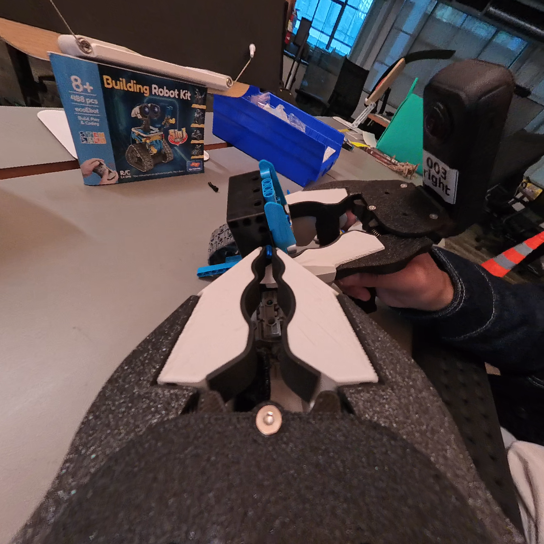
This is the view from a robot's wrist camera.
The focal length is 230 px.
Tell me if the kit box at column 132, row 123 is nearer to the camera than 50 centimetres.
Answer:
yep
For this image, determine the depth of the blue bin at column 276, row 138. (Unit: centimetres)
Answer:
49.3 centimetres
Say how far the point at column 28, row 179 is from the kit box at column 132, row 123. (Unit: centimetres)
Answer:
13.6 centimetres
